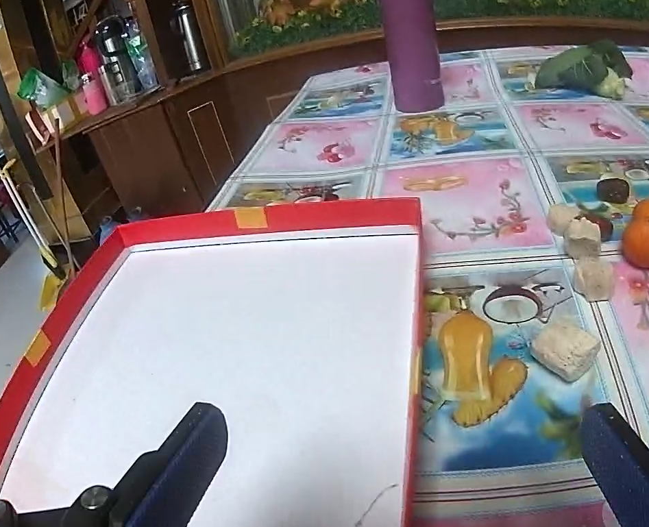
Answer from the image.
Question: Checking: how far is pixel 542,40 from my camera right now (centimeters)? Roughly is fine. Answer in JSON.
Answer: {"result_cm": 108}

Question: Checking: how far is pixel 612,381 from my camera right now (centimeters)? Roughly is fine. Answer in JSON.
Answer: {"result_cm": 16}

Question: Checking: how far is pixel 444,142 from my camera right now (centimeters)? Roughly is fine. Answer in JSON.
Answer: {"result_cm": 41}

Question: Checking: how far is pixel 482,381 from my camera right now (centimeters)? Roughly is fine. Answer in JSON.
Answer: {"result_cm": 19}

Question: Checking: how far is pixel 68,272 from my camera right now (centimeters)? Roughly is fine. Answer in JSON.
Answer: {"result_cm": 197}

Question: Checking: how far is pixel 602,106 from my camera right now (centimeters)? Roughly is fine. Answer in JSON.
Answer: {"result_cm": 41}

